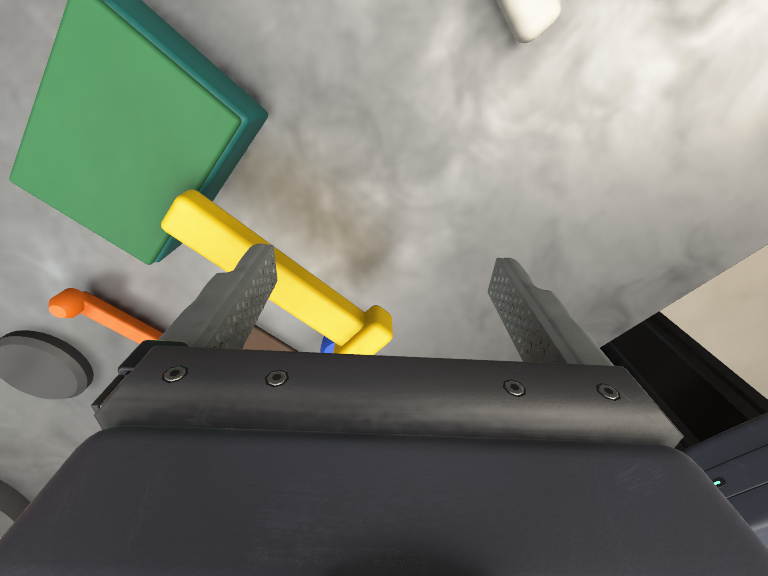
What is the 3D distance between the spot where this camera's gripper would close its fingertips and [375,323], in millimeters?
91

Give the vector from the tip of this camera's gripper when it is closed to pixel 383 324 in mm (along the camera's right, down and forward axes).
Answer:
(-1, 37, 87)

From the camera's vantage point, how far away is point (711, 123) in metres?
0.26

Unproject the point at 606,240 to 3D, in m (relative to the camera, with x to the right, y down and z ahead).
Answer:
(0.205, -0.044, 0.308)

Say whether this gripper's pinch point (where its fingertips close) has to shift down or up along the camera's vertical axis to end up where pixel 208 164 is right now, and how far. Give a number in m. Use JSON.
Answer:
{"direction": "up", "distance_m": 0.071}

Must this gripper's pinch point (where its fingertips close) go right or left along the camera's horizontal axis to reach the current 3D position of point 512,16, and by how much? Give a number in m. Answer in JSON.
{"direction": "right", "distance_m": 0.080}

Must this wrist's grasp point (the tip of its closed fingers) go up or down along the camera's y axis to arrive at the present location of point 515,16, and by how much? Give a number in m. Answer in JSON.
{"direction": "up", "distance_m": 0.160}

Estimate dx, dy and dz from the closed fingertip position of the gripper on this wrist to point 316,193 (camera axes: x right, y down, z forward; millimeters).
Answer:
(-58, -71, 121)

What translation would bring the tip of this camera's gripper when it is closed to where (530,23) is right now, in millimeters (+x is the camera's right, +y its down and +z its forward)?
(91, -155, 45)

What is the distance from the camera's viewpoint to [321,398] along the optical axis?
6.6 centimetres

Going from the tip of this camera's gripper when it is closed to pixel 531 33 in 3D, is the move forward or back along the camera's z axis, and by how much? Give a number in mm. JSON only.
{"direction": "forward", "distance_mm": 49}

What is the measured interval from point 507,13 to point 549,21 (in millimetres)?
26

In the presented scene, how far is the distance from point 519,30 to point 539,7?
0.047 ft

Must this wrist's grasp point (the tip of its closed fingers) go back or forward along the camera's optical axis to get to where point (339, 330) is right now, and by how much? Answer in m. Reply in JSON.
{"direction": "forward", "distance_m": 0.092}

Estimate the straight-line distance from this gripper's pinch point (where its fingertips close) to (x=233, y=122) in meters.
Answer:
0.14

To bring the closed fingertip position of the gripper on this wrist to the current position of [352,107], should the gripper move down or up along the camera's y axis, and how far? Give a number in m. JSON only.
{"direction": "up", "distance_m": 0.126}

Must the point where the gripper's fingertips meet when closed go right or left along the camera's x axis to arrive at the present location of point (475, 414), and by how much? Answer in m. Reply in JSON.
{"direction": "right", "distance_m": 0.017}

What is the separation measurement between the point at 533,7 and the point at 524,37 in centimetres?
1.5

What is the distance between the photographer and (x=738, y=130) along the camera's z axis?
0.26m

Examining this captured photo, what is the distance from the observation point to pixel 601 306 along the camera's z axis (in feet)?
1.14
